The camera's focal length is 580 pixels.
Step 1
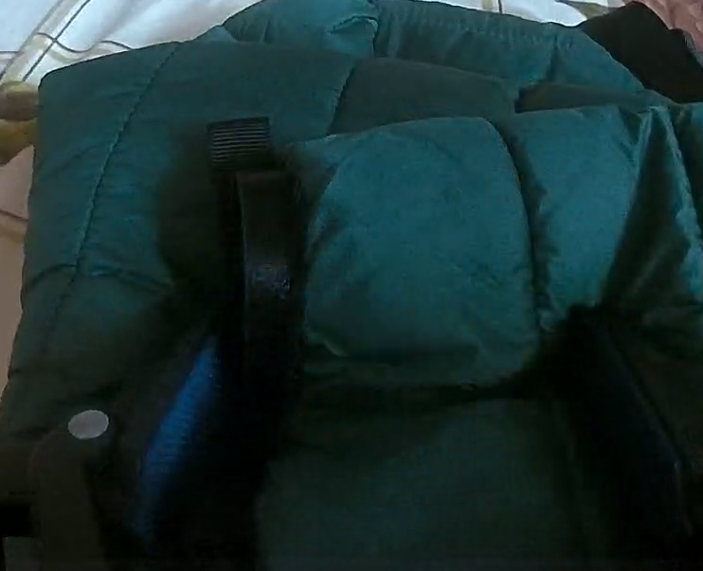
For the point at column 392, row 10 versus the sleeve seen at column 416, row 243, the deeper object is the point at column 392, row 10.
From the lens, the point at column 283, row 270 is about 9.6 centimetres away.
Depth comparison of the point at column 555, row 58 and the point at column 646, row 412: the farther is the point at column 555, row 58.
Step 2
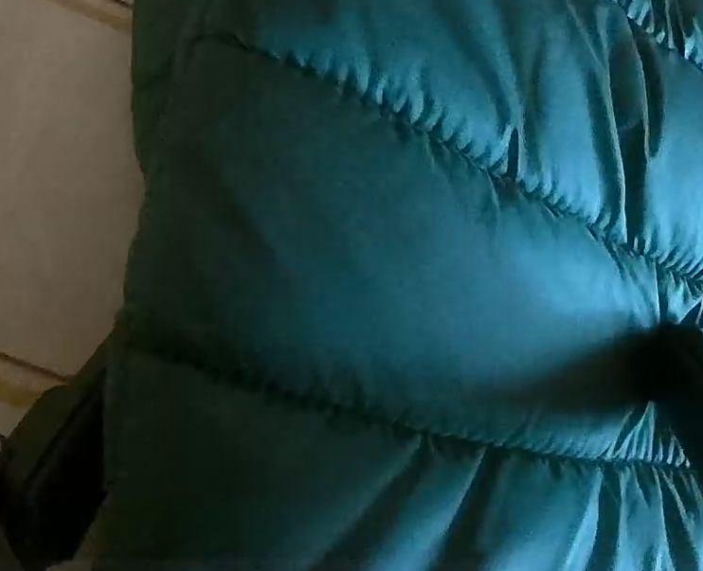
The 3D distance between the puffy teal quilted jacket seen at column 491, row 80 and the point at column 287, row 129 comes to 3.2 centimetres.
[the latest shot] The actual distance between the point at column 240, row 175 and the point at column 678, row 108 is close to 8.2 centimetres.
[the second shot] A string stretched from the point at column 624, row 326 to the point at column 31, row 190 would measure 12.2 centimetres.
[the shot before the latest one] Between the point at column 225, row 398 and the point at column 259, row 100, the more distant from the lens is the point at column 259, row 100.
